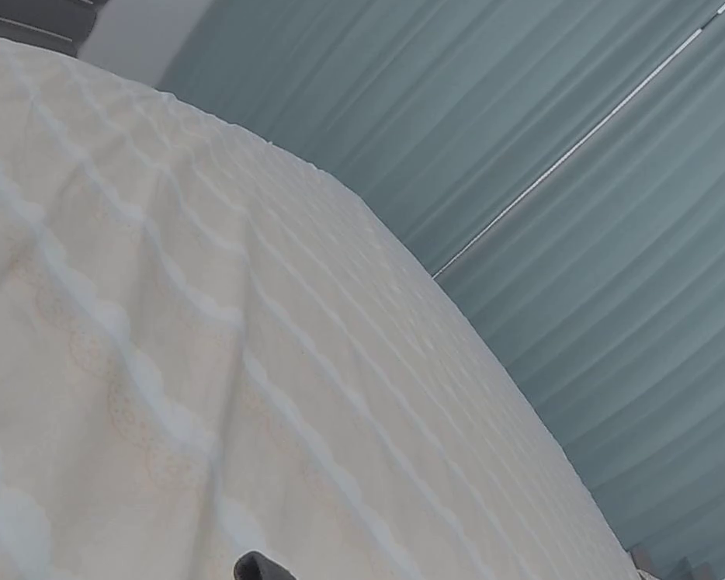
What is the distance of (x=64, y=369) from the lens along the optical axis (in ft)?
0.398

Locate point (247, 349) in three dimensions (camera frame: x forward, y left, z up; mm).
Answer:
(225, 66, -33)

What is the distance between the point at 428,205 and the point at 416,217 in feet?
0.203

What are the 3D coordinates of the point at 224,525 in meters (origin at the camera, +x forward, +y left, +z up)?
(0.127, 0.050, -0.087)

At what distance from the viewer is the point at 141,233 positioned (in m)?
0.230

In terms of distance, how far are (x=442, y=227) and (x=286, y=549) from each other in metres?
1.464

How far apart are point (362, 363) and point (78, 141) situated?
0.291 meters

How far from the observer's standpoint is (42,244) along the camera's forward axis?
6.29 inches

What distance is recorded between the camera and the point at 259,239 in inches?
14.57

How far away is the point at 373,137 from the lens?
1.605m

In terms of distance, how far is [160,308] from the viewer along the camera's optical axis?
0.192m

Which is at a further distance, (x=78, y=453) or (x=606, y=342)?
(x=606, y=342)

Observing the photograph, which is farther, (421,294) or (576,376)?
(576,376)

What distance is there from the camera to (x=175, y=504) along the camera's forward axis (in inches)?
4.60

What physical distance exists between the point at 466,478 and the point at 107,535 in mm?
322

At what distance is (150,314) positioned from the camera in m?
0.183

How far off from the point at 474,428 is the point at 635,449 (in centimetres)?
130.1

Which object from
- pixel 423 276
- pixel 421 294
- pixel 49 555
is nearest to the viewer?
pixel 49 555

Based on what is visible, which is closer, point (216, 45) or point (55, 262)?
point (55, 262)

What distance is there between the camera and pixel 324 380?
270 mm

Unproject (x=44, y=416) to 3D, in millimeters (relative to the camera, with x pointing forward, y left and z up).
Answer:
(102, 104, -37)

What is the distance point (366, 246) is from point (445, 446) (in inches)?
17.56

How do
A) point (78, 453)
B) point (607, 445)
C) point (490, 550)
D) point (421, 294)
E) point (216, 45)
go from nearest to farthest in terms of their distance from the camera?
point (78, 453), point (490, 550), point (421, 294), point (607, 445), point (216, 45)
